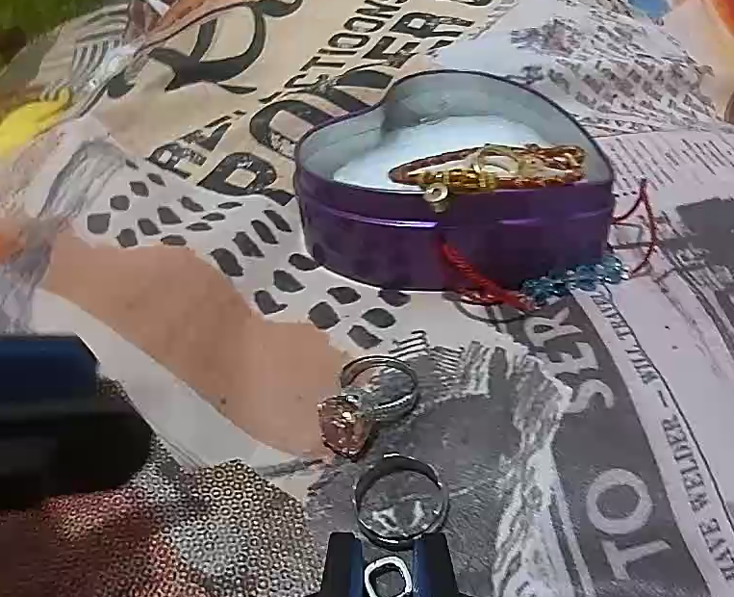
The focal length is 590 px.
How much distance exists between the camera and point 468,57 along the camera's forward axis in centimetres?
26.2

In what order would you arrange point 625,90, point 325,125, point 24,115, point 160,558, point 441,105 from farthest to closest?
point 24,115 > point 625,90 > point 441,105 > point 325,125 > point 160,558

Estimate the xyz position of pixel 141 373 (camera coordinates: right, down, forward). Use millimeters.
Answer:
(-57, 17, 143)

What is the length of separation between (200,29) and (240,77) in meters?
0.053

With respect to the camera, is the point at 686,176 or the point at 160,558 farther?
the point at 686,176

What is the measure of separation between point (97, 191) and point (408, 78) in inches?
4.89

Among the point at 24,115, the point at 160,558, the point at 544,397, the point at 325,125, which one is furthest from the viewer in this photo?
the point at 24,115

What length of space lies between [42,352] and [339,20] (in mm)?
281

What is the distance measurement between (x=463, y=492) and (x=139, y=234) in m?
0.134

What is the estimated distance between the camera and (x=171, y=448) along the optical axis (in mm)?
136

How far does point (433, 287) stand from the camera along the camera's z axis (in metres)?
0.179

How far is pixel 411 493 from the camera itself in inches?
5.09

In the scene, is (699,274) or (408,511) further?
(699,274)

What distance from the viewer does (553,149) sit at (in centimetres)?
19.1

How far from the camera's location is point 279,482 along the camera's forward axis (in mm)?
135

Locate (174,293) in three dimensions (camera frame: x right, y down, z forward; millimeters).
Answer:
(-55, -3, 166)

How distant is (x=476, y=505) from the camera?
0.410 ft

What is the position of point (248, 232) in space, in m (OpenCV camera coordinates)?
(-0.039, -0.023, 0.196)

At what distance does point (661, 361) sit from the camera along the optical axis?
0.146 m

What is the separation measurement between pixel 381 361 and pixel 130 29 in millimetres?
985

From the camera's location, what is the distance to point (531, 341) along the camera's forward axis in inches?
6.22

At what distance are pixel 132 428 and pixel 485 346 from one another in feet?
0.312

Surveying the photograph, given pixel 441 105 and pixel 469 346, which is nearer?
pixel 469 346
